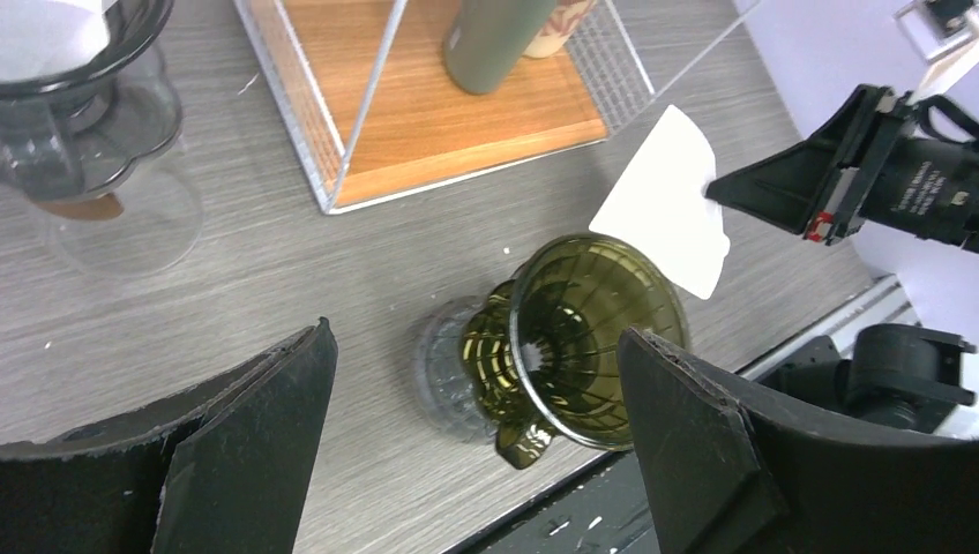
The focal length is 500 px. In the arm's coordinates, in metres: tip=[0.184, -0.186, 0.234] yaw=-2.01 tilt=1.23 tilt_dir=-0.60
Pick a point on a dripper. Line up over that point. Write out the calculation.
Dripper: at (589, 335)
Going straight down, the gripper lands at: (349, 400)
Error right in the image ≈ 0.117 m
Error up in the image ≈ 0.033 m
Image right, in the arm's axes = (cos(yaw), sin(yaw)) = (cos(-2.01), sin(-2.01)) = (-0.425, -0.905)
Image up, in the arm's axes = (-sin(yaw), cos(yaw)) = (0.905, -0.425)
Move = error right × image right + error up × image up = 0.117 × (-0.425, -0.905) + 0.033 × (0.905, -0.425) = (-0.020, -0.120) m
Target = tip + move = (0.184, -0.186) + (-0.020, -0.120) = (0.164, -0.306) m
Distance to move = √((-0.020)² + (-0.120)²) = 0.122 m
Lined up already (within 0.02 m)? 0.122 ≥ 0.02, so no
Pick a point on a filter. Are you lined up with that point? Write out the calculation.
Filter: at (670, 212)
Going straight down, the gripper lands at: (349, 400)
Error right in the image ≈ 0.223 m
Error up in the image ≈ 0.147 m
Image right, in the arm's axes = (cos(yaw), sin(yaw)) = (cos(-2.01), sin(-2.01)) = (-0.425, -0.905)
Image up, in the arm's axes = (-sin(yaw), cos(yaw)) = (0.905, -0.425)
Move = error right × image right + error up × image up = 0.223 × (-0.425, -0.905) + 0.147 × (0.905, -0.425) = (0.038, -0.264) m
Target = tip + move = (0.184, -0.186) + (0.038, -0.264) = (0.222, -0.450) m
Distance to move = √(0.038² + (-0.264)²) = 0.267 m
Lined up (within 0.02 m)? 0.267 ≥ 0.02, so no
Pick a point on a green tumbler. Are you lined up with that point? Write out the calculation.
Green tumbler: at (490, 47)
Going straight down, the gripper lands at: (349, 400)
Error right in the image ≈ 0.073 m
Error up in the image ≈ 0.270 m
Image right, in the arm's axes = (cos(yaw), sin(yaw)) = (cos(-2.01), sin(-2.01)) = (-0.425, -0.905)
Image up, in the arm's axes = (-sin(yaw), cos(yaw)) = (0.905, -0.425)
Move = error right × image right + error up × image up = 0.073 × (-0.425, -0.905) + 0.270 × (0.905, -0.425) = (0.213, -0.181) m
Target = tip + move = (0.184, -0.186) + (0.213, -0.181) = (0.397, -0.367) m
Distance to move = √(0.213² + (-0.181)²) = 0.280 m
Lined up (within 0.02 m)? 0.280 ≥ 0.02, so no
